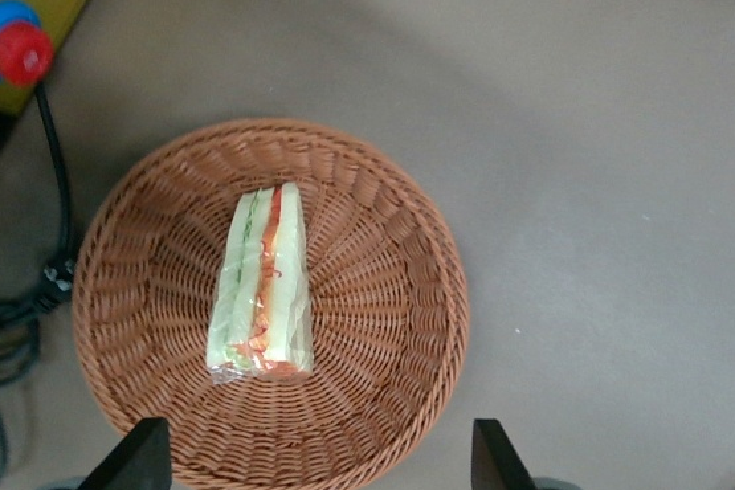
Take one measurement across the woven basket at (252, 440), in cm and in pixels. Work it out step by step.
Physical size ≈ 28.6 cm
Edges: (121, 184), (422, 435)
Size in pixels = √((422 − 121)² + (435 − 184)²) = 392 px
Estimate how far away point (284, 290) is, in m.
0.330
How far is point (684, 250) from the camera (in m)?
0.427
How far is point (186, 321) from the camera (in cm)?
41.8
